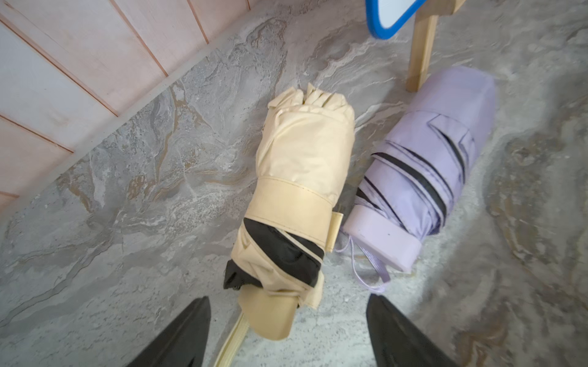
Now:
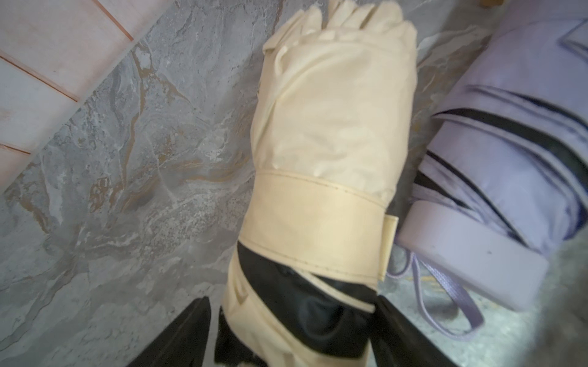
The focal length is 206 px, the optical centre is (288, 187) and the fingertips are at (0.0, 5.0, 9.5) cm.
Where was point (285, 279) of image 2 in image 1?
[272, 234]
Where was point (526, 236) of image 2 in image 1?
[407, 225]
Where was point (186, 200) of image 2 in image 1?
[203, 196]
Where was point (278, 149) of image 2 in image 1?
[273, 165]
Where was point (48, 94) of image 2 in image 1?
[98, 109]
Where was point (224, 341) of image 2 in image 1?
[231, 274]
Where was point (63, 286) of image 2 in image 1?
[101, 253]
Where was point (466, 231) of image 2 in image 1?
[377, 222]
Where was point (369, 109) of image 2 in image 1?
[323, 148]
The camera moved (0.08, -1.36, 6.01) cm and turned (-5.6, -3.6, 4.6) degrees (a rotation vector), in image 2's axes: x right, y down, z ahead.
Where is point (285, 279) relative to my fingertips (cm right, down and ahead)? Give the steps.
In image 1: (272, 234)
Lens distortion: small
With the camera's turn undone = (272, 234) rotated by (5.6, 3.6, -4.6) degrees = (288, 214)
Parallax in y = 214 - 279 = -65 px
Pixels from centre = 214 - 187 = 27 px
Depth = (focal length * move down - pixels from centre * move ahead) / parallax = (206 * (-1.36) - 27 * 6.01) / (-65) = (-280.16 - 162.27) / (-65) = -442.43 / (-65) = 6.8 cm
Right of the camera: about -0.1 cm
Down from the camera: about 2.8 cm
Offset = (right, down, depth) - fingertips = (-0.1, 2.8, 6.8) - (0.0, 5.0, 9.5) = (-0.1, -2.2, -2.7) cm
Between the fingers? no
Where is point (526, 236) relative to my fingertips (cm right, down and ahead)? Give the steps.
In image 1: (407, 225)
Lens distortion: small
With the camera's turn undone = (407, 225) rotated by (5.6, 3.6, -4.6) degrees = (425, 195)
Parallax in x = 425 - 526 = -101 px
Pixels from centre = 425 - 288 = 137 px
Depth = (focal length * move right - pixels from centre * move ahead) / parallax = (206 * 0.08 - 137 * 6.01) / (-101) = (16.48 - 823.37) / (-101) = -806.89 / (-101) = 8.0 cm
Right of the camera: about 9.3 cm
Down from the camera: about 1.7 cm
Offset = (right, down, depth) - fingertips = (9.3, 1.7, 8.0) - (0.0, 5.0, 9.5) = (9.3, -3.3, -1.5) cm
Between the fingers? no
